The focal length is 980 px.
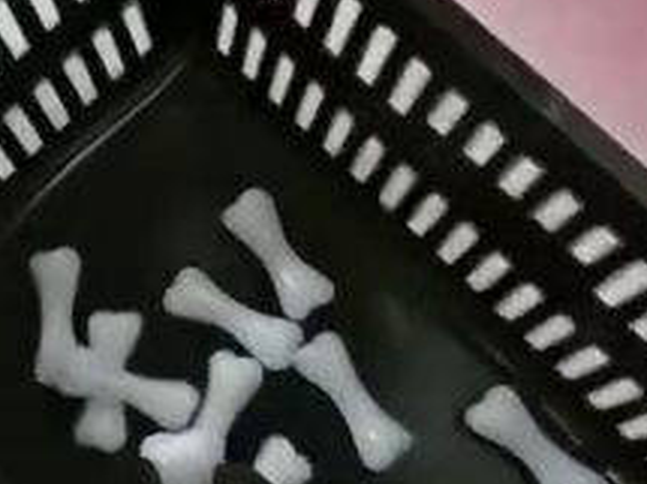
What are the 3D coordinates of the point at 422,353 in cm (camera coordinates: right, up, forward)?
(1.6, -2.0, 17.8)

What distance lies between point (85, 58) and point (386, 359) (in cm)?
7.4

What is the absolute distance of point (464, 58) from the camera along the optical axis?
14.0cm

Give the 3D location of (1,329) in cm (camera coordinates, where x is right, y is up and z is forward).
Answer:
(-5.9, -1.6, 17.1)

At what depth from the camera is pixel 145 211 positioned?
0.180m

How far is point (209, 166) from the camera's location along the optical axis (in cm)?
18.3

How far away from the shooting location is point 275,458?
0.168 meters

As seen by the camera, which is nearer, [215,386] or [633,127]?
[215,386]

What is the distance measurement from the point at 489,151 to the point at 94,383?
0.248ft

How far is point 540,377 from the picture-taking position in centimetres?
17.5

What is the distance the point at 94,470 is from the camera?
165mm

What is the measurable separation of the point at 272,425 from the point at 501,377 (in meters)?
0.040

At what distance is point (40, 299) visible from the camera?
0.567ft

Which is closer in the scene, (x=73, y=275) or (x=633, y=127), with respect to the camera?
(x=73, y=275)

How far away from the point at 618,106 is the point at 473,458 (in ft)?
0.232

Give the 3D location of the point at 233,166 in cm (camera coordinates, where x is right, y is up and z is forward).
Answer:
(-1.7, 1.4, 18.3)

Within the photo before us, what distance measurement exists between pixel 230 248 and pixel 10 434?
0.172ft

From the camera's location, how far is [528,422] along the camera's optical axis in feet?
0.571

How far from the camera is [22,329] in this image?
0.563 feet

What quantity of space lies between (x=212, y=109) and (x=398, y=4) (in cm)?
5.4
